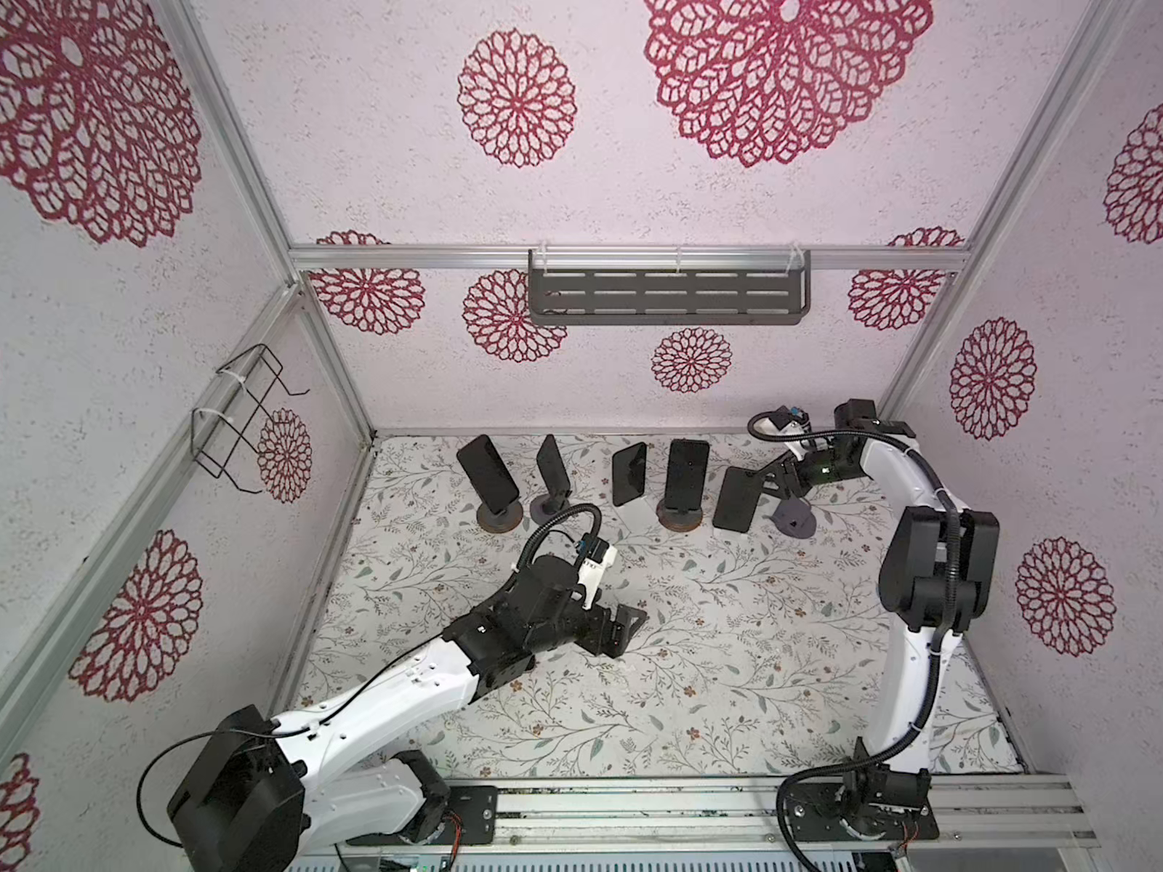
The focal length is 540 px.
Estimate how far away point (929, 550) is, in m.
0.586
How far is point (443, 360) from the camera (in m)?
1.136
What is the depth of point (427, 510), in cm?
110.1
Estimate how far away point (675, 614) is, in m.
0.954
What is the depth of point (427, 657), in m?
0.542
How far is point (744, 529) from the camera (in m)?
1.042
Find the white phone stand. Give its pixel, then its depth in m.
(640, 519), 1.085 m
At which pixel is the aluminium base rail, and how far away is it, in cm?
(868, 817), 69.4 cm
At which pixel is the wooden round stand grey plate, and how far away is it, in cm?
(679, 521), 108.1 cm
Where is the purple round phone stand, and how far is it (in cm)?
(543, 508), 108.9 cm
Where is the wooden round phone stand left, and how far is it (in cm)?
(492, 522), 106.2 cm
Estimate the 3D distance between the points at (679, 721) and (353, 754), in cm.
52.2
